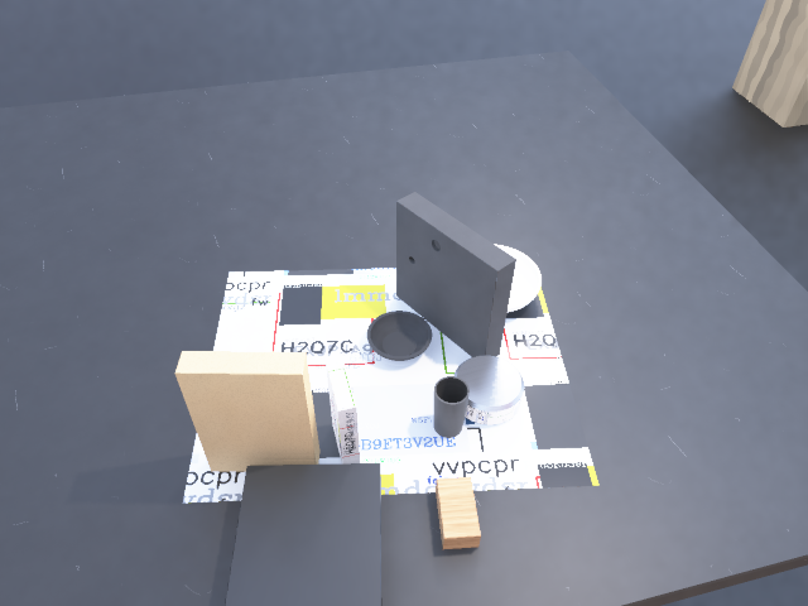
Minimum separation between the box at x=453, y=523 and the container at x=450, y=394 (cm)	6.5
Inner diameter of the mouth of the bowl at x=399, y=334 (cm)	7.5
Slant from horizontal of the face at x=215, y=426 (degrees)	90
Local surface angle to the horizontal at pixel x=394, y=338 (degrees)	1
